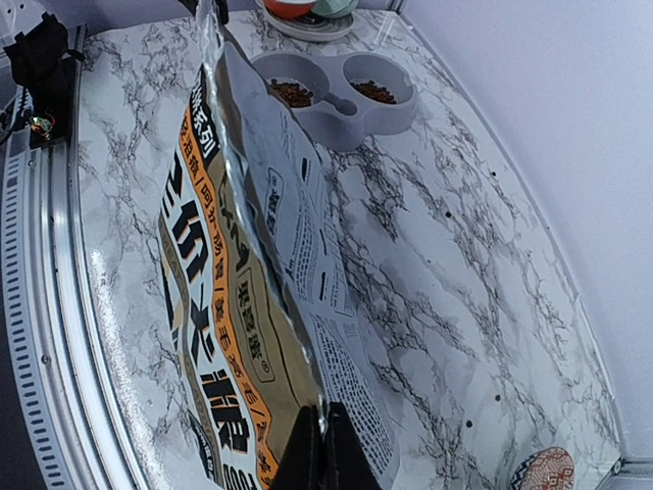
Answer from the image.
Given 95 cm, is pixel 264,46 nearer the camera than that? Yes.
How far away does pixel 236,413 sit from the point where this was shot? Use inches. 5.5 in.
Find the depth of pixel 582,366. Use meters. 0.464 m.
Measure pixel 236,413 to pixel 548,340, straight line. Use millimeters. 526 mm.
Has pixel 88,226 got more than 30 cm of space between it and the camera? Yes.
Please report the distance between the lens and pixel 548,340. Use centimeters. 46.6 cm.
